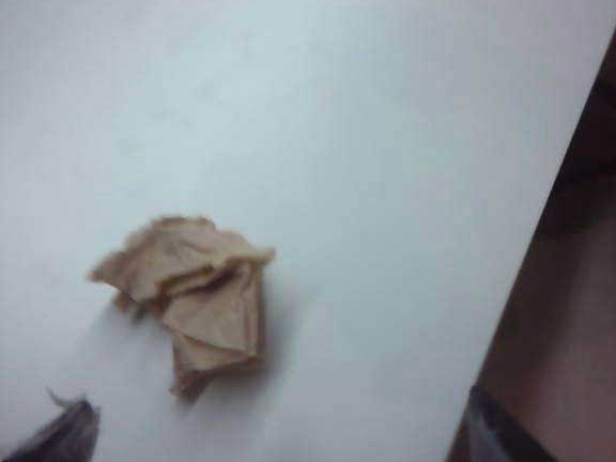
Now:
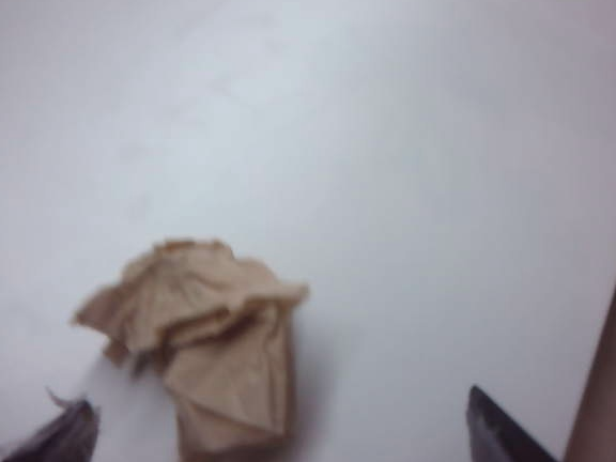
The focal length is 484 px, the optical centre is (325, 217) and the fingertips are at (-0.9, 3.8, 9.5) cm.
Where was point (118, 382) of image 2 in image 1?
[123, 324]
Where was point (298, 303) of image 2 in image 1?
[267, 262]
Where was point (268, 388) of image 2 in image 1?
[244, 323]
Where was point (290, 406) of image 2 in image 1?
[261, 337]
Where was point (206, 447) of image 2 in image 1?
[197, 367]
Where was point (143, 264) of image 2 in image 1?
[145, 235]
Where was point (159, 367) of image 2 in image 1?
[158, 312]
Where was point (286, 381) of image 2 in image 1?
[257, 318]
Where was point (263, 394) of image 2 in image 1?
[240, 328]
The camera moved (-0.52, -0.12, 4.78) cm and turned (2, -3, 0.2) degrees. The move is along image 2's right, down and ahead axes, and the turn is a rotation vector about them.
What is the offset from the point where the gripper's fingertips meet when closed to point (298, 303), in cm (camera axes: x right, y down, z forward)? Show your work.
In image 1: (267, 262)
Lens distortion: small
Without the rotation = (267, 262) rotated by (-2, 3, -0.2) degrees = (293, 279)
Disparity in y = 279 − 303 = -24 px
Pixels from centre = 279 − 217 = 62 px
Depth = (focal length × move down − pixels from centre × move ahead) / disparity = (484 × (-0.12) − 62 × 4.78) / (-24) = (-58.08 − 296.36) / (-24) = -354.44 / (-24) = 14.8 cm
Right of the camera = (x − centre x) × depth / focal length = (298 − 325) × 14.8 / 484 = -0.8 cm
Down from the camera = (y − centre y) × depth / focal length = (303 − 217) × 14.8 / 484 = 2.6 cm
From the fingertips = (right, down, depth) − fingertips = (-0.8, 2.6, 14.8) − (-0.9, 3.8, 9.5) = (0.1, -1.2, 5.3) cm
Between the fingers? no
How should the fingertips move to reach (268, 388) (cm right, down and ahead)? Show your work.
In image 1: (244, 323)
Lens distortion: small
Without the rotation = (244, 323) rotated by (-2, 3, -0.2) degrees = (270, 340)
Disparity in y = 340 − 388 = -48 px
Pixels from centre = 340 − 217 = 123 px
Depth = (focal length × move down − pixels from centre × move ahead) / disparity = (484 × (-0.12) − 123 × 4.78) / (-48) = (-58.08 − 587.94) / (-48) = -646.02 / (-48) = 13.5 cm
Right of the camera = (x − centre x) × depth / focal length = (268 − 325) × 13.5 / 484 = -1.6 cm
Down from the camera = (y − centre y) × depth / focal length = (388 − 217) × 13.5 / 484 = 4.8 cm
From the fingertips = (right, down, depth) − fingertips = (-1.6, 4.8, 13.5) − (-0.9, 3.8, 9.5) = (-0.7, 1.0, 4.0) cm
Between the fingers? no
